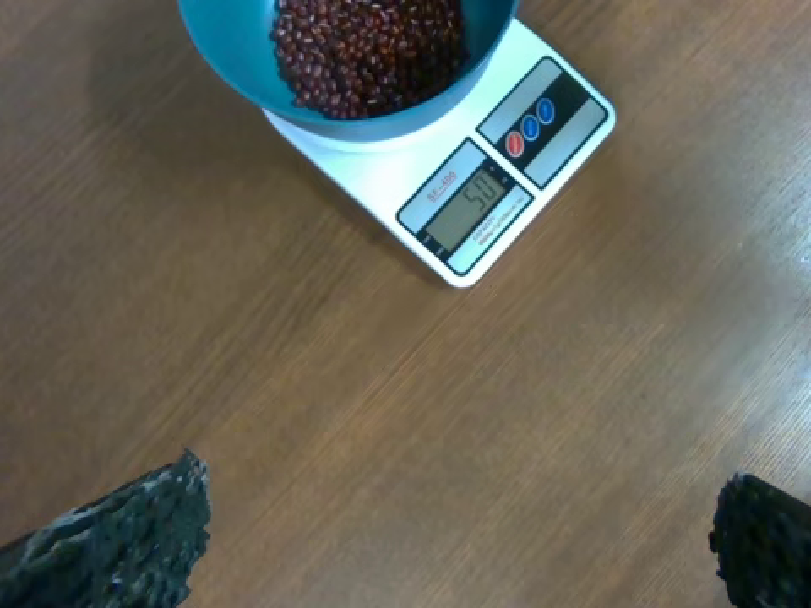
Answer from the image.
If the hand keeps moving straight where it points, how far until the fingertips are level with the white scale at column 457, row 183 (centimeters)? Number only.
26.1
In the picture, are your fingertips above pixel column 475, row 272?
no
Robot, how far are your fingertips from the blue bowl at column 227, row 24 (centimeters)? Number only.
29.2
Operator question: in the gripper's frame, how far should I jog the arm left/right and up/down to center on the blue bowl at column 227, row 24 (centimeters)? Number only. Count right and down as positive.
[-12.8, -7.9]
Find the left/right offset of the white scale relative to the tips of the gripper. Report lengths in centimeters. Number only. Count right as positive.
-0.8
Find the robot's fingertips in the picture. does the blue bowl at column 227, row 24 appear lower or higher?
higher
